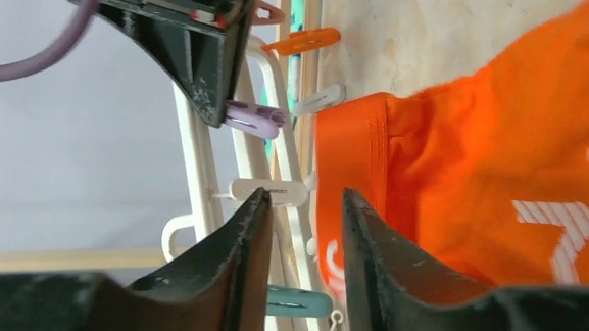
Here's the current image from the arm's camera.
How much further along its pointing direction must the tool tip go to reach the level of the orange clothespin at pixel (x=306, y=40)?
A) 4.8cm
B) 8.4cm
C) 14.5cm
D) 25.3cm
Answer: D) 25.3cm
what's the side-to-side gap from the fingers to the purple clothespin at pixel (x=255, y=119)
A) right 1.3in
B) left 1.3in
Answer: B) left 1.3in
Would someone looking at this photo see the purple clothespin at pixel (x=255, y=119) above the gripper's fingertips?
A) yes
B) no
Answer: A) yes
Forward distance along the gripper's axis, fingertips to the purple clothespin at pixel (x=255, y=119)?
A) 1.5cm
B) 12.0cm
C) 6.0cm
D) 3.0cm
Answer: B) 12.0cm
